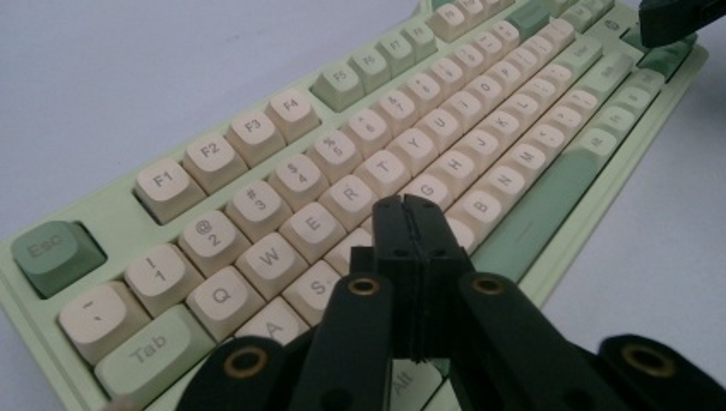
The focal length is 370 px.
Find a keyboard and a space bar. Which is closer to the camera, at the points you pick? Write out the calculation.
Keyboard: at (495, 108), depth: about 18.5 cm
Space bar: at (505, 256), depth: about 13.4 cm
Compare the depths: 13.4 < 18.5
Closer to the camera: space bar
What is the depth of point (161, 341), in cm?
10.5
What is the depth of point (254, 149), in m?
0.14
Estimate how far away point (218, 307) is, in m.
0.11
